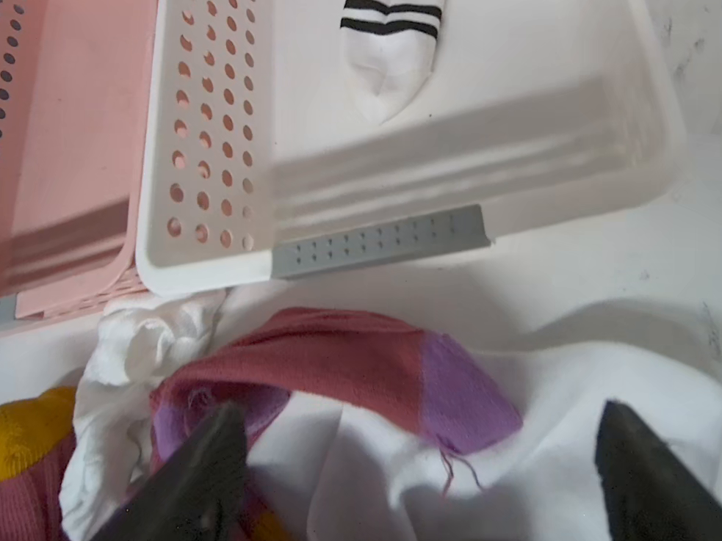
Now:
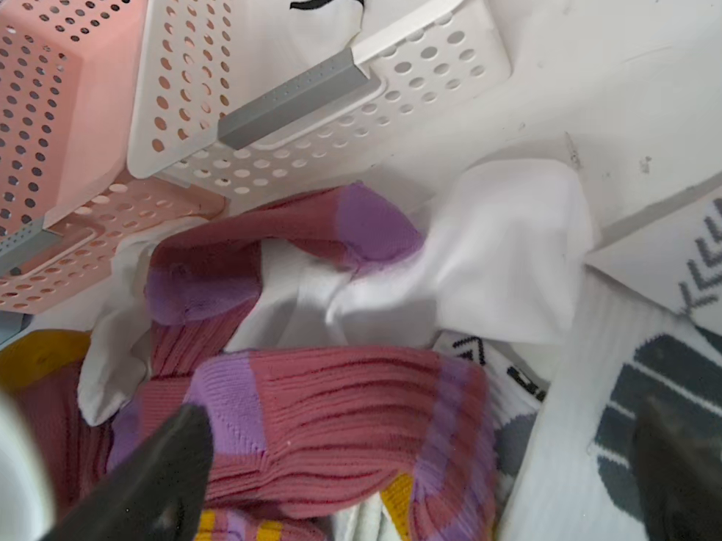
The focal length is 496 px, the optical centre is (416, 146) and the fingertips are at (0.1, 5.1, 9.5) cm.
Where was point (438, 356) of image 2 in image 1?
out of view
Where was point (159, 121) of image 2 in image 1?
[176, 189]
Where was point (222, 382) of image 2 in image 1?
out of view
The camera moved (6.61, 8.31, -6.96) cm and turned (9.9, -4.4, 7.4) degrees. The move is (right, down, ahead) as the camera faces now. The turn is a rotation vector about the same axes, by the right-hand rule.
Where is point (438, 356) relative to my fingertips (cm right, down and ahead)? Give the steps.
Match in image 1: out of view, so can't triangulate
Estimated depth ≈ 20.5 cm
Right of the camera ≈ 0.9 cm
Down from the camera ≈ 8.1 cm
Offset = (right, down, depth) - fingertips = (0.9, 8.1, 20.5) - (0.1, 5.1, 9.5) = (0.8, 3.0, 11.0) cm
Between the fingers? no
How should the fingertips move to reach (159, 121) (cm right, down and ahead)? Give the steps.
Match in image 1: (176, 189)
Lens distortion: small
With the camera's turn undone = (176, 189) rotated by (-9.9, 4.4, -7.4) degrees = (227, 303)
Parallax in y = 303 - 121 = 182 px
Pixels from centre = 303 - 146 = 157 px
Depth = (focal length · move down - pixels from centre · move ahead) / parallax = (496 · 8.31 - 157 · (-6.96)) / 182 = (4121.76 - (-1092.72)) / 182 = 5214.48 / 182 = 28.7 cm
Right of the camera ≈ -15.0 cm
Down from the camera ≈ -1.3 cm
Offset = (right, down, depth) - fingertips = (-15.0, -1.3, 28.7) - (0.1, 5.1, 9.5) = (-15.1, -6.4, 19.2) cm
Between the fingers? no
